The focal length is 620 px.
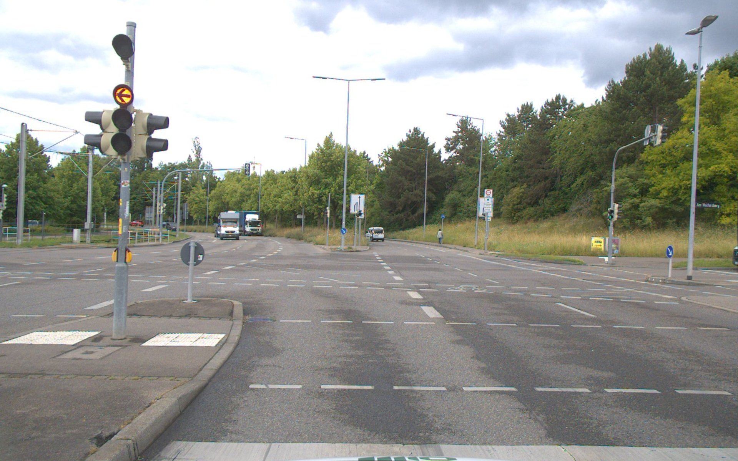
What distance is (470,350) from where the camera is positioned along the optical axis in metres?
7.86

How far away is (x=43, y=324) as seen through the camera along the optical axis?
925cm

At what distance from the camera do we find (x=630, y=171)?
1934 inches

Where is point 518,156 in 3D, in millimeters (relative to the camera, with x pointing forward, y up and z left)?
(75811, 8168, -17519)

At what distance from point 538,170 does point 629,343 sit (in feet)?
209

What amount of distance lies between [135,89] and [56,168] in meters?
78.7

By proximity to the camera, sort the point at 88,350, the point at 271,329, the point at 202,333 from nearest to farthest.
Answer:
the point at 88,350
the point at 202,333
the point at 271,329

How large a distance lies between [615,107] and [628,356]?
50.7 m

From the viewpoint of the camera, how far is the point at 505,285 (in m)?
17.5

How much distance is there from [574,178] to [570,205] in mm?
3232

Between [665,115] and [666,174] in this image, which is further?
[665,115]

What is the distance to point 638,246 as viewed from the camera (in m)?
38.1

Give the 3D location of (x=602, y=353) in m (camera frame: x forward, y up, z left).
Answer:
(7.94, -1.54, -2.91)

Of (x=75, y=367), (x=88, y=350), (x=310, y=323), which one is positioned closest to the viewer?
(x=75, y=367)

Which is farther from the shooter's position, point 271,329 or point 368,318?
point 368,318

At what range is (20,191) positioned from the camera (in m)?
67.3

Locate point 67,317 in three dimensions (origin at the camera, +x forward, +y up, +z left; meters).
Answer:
(10.03, -1.40, 4.97)

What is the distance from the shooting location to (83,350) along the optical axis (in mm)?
7354

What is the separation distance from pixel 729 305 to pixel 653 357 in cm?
697

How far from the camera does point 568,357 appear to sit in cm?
767

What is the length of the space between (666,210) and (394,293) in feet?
137

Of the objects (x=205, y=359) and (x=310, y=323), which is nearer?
(x=205, y=359)

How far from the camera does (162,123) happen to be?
7920 mm
